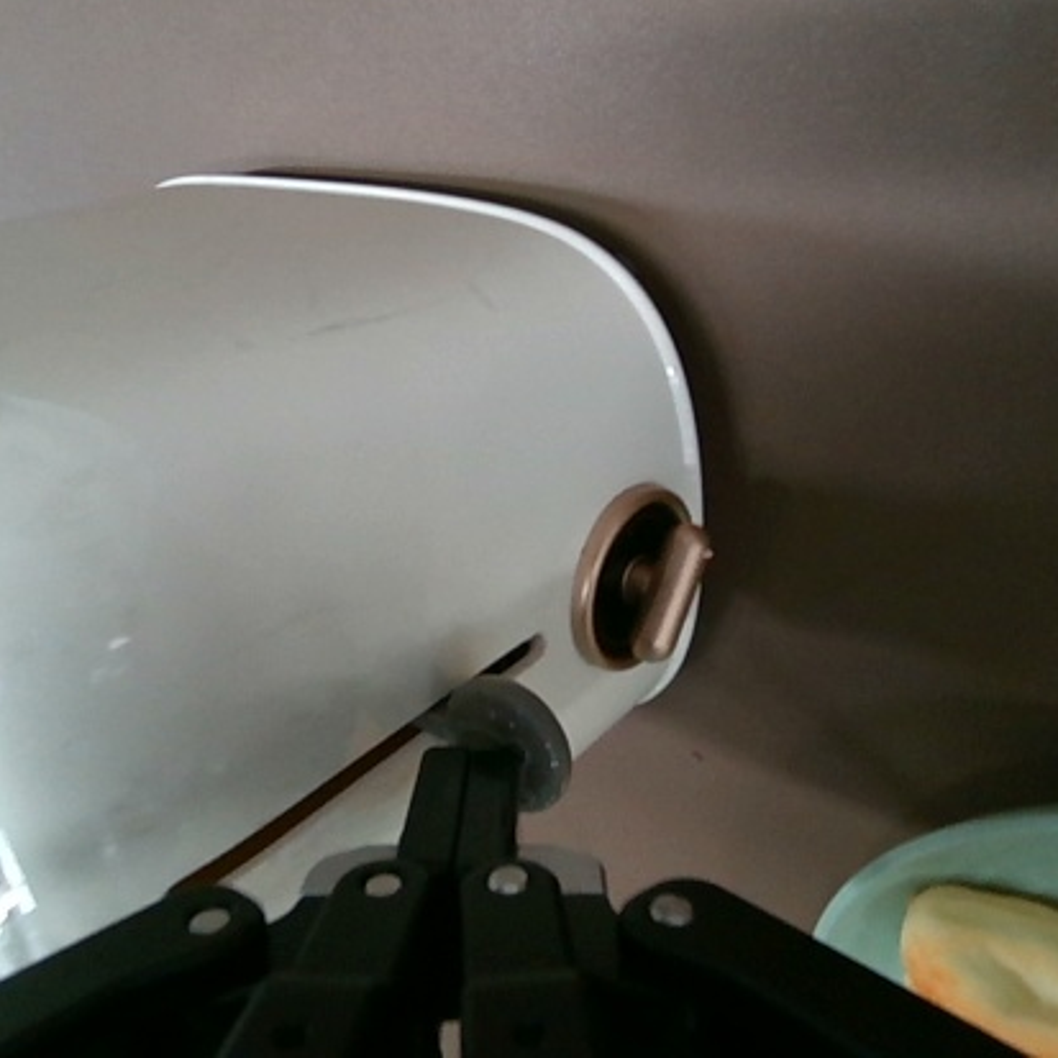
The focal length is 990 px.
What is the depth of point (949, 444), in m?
0.197
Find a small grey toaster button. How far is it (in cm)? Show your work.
Location: (511, 726)
Edges: (454, 693), (568, 784)
Apparent size = √((568 - 454)² + (784 - 693)²) = 146 px
Physical size ≈ 2.3 cm
Depth = focal length × physical size / apparent size = 990 × 2.3 / 146 = 15.6 cm
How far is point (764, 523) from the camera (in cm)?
23.4
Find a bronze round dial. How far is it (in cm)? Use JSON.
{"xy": [639, 575], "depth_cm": 20.2}
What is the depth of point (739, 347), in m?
0.221
